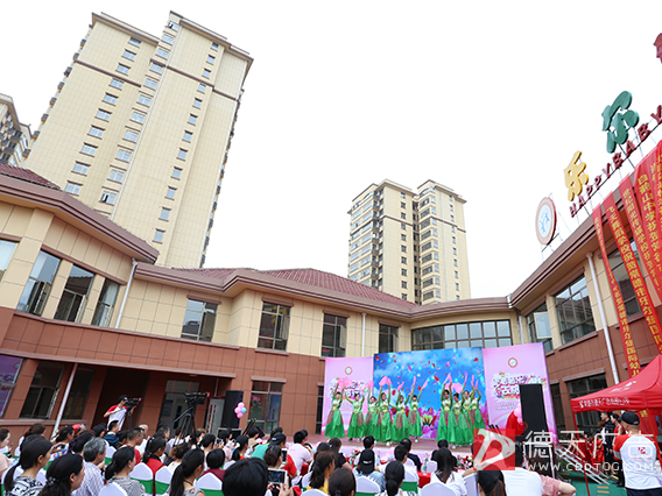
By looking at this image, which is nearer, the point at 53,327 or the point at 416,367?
the point at 53,327

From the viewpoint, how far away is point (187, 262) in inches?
1216

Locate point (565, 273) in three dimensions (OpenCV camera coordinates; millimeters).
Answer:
(8396, 902, 13468)

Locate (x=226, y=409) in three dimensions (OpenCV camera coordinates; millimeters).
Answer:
(-3787, 5875, 13822)

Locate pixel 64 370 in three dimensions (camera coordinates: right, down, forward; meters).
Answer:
(-8.58, 3.97, 12.33)

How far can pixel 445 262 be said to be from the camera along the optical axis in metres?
52.5

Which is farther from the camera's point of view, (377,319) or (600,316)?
(377,319)

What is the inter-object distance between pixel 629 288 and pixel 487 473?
10.3 metres

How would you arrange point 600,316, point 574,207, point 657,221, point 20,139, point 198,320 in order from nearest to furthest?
point 657,221
point 600,316
point 574,207
point 198,320
point 20,139

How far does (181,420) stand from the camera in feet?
35.6

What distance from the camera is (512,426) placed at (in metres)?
12.7

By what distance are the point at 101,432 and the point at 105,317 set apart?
8239 mm

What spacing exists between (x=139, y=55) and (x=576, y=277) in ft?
129

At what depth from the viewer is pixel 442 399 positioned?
46.4ft

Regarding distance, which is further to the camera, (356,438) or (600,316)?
(356,438)

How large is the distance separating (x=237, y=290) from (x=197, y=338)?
2.65 meters

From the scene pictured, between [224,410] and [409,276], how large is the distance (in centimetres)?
4102

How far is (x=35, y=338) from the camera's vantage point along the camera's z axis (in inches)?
451

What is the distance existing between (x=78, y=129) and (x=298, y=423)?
94.7 feet

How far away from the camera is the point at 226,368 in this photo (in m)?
14.8

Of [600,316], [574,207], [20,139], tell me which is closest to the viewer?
[600,316]

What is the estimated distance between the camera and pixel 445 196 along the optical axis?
190ft

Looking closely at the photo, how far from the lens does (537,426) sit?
9019 millimetres
